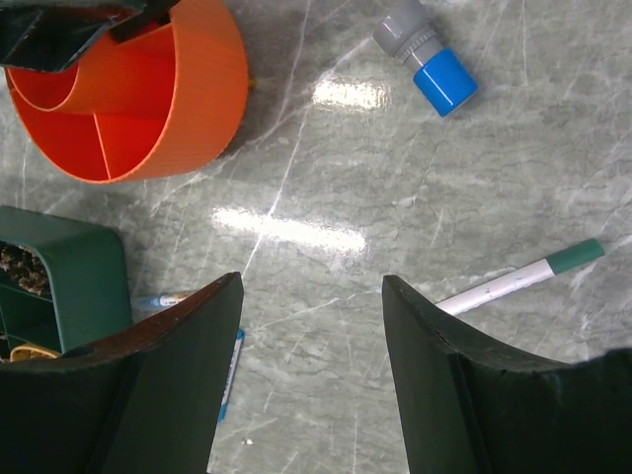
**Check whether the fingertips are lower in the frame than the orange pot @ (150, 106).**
Yes

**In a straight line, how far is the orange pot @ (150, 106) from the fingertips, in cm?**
Roughly 18.5 cm

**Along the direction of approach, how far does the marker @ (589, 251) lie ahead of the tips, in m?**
Roughly 0.064 m

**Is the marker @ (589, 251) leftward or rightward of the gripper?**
Right

